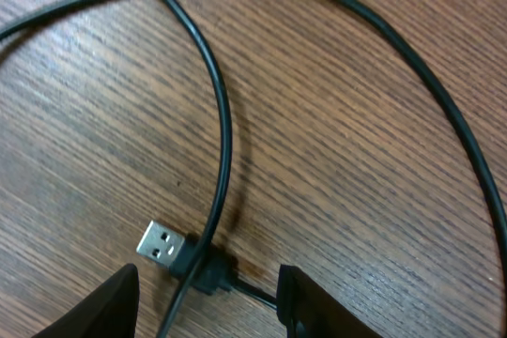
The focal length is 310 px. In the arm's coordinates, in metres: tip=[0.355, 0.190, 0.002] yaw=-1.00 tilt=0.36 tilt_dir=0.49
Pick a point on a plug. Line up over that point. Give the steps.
Plug: pixel (169, 248)
Where the gripper would land: (211, 269)
Gap right in the image: about -0.014 m
Gap up in the image: about 0.006 m
Image right, in the arm's axes = (cos(yaw), sin(yaw)) = (cos(-1.00), sin(-1.00)) = (0.540, -0.841)
Image up, in the arm's axes = (-sin(yaw), cos(yaw)) = (0.841, 0.540)
Move = gap right * image right + gap up * image up = -0.014 * (0.540, -0.841) + 0.006 * (0.841, 0.540) = (-0.003, 0.015) m
Goal = tip + move = (0.355, 0.190) + (-0.003, 0.015) = (0.352, 0.205) m
Distance to move = sqrt((-0.003)^2 + 0.015^2) = 0.015 m
Already lined up (within 0.02 m)? 0.015 < 0.02, so yes
